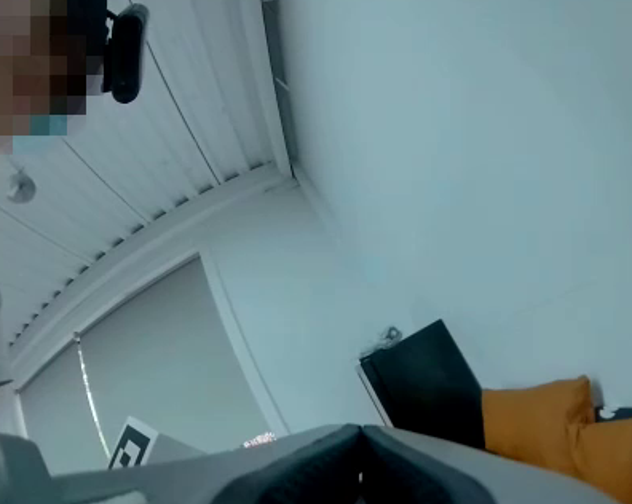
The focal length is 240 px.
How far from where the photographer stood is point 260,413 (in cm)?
141.2

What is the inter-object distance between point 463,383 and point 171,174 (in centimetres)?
243.3

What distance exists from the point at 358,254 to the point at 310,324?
59.0 cm

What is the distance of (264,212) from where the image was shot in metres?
2.11

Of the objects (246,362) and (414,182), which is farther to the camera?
(246,362)

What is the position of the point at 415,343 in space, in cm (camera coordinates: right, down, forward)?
(42.6, 38.8, 91.7)

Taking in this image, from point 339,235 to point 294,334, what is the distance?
82.0cm

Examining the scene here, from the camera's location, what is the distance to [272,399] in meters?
1.36

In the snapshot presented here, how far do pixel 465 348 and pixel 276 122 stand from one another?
192.4 centimetres

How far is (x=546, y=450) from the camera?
0.899 feet

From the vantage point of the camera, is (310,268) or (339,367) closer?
(339,367)

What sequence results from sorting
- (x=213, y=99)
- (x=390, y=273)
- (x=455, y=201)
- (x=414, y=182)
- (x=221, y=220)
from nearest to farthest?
1. (x=455, y=201)
2. (x=414, y=182)
3. (x=390, y=273)
4. (x=213, y=99)
5. (x=221, y=220)

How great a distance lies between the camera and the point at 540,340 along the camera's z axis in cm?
46.4

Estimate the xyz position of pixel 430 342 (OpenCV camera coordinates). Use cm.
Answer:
(49.4, 38.3, 91.2)

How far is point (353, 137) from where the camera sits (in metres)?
1.16

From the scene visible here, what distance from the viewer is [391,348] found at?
0.92 m

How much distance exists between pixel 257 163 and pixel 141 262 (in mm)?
1365

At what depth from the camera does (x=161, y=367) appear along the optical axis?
64.82 inches

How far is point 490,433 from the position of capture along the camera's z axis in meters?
0.48

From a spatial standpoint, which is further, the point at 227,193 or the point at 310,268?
the point at 227,193

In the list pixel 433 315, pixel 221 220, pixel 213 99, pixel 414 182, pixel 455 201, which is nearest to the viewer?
pixel 455 201

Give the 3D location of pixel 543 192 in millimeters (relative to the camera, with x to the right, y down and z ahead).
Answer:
(477, -159, 388)

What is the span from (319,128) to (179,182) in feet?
4.18
